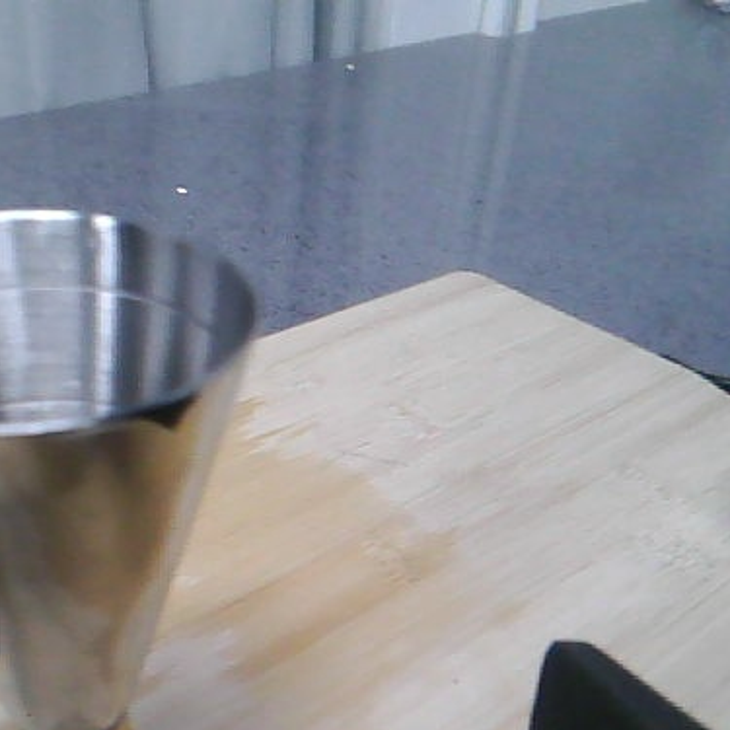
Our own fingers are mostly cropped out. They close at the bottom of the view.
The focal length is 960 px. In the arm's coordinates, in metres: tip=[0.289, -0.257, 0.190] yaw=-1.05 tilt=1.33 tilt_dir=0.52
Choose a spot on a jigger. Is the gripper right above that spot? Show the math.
Jigger: pixel (20, 374)
Spot straight below the gripper: (231, 700)
Gap right in the picture ≈ -0.026 m
Gap up in the picture ≈ 0.022 m
Picture right, in the arm's axes = (cos(yaw), sin(yaw)) = (cos(-1.05), sin(-1.05)) = (0.498, -0.867)
Picture up, in the arm's axes = (-sin(yaw), cos(yaw)) = (0.867, 0.498)
Move = gap right × picture right + gap up × picture up = -0.026 × (0.498, -0.867) + 0.022 × (0.867, 0.498) = (0.006, 0.033) m
Goal = tip + move = (0.289, -0.257) + (0.006, 0.033) = (0.295, -0.224) m
Distance to move = √(0.006² + 0.033²) = 0.034 m
Lined up (within 0.02 m)? 0.034 ≥ 0.02, so no
